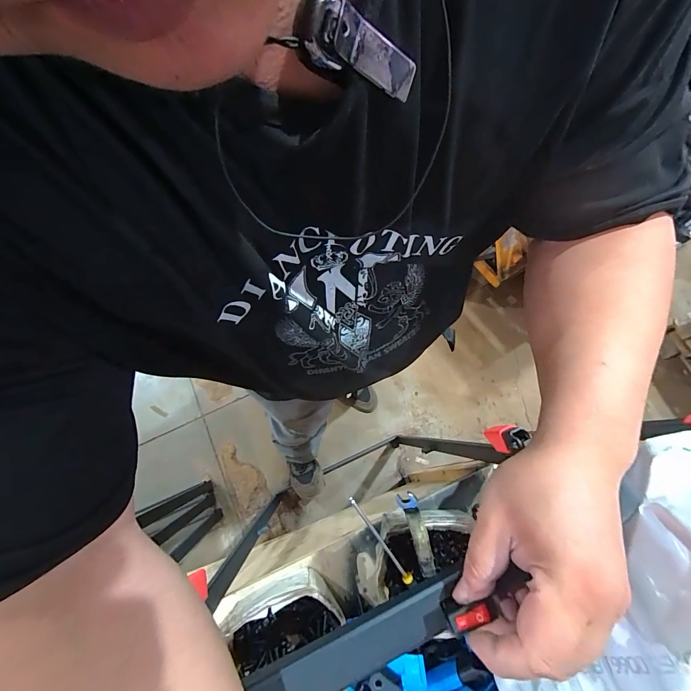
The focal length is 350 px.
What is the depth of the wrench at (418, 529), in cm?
47.9
